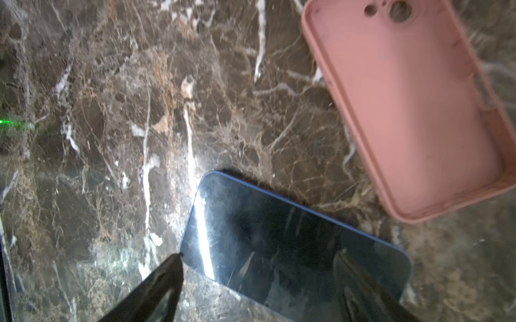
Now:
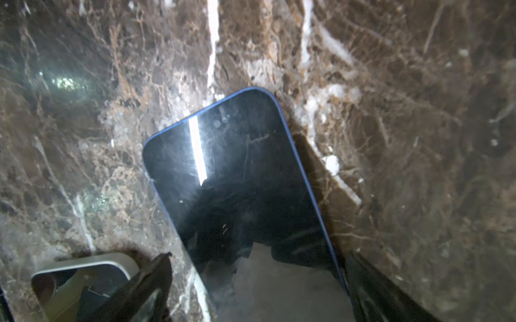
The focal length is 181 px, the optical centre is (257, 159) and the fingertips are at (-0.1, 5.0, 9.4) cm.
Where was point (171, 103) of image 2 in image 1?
[127, 239]
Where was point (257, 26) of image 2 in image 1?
[169, 196]
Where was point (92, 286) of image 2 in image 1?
out of view
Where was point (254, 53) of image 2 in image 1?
[168, 210]
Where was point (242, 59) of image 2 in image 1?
[163, 213]
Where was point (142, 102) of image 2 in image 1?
[112, 238]
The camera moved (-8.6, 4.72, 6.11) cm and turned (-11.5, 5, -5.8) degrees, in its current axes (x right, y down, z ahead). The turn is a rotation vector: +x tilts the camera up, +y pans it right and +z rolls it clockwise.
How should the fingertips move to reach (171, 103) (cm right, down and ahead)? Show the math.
In image 1: (127, 239)
Lens distortion: small, but non-square pixels can throw off triangulation
Depth by eye ≈ 9.1 cm
Right of the camera ≈ -4.4 cm
Down from the camera ≈ -2.6 cm
From the fingertips = (right, down, depth) - fingertips = (-4.4, -2.6, 9.1) - (-0.1, 5.0, 9.4) = (-4.3, -7.6, -0.3) cm
Between the fingers? no
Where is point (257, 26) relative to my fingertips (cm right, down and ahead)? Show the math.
In image 1: (169, 196)
Lens distortion: small, but non-square pixels can throw off triangulation
Depth by eye ≈ 8.1 cm
Right of the camera ≈ 0.0 cm
Down from the camera ≈ -5.6 cm
From the fingertips = (right, down, depth) - fingertips = (0.0, -5.6, 8.1) - (-0.1, 5.0, 9.4) = (0.1, -10.6, -1.3) cm
Between the fingers? no
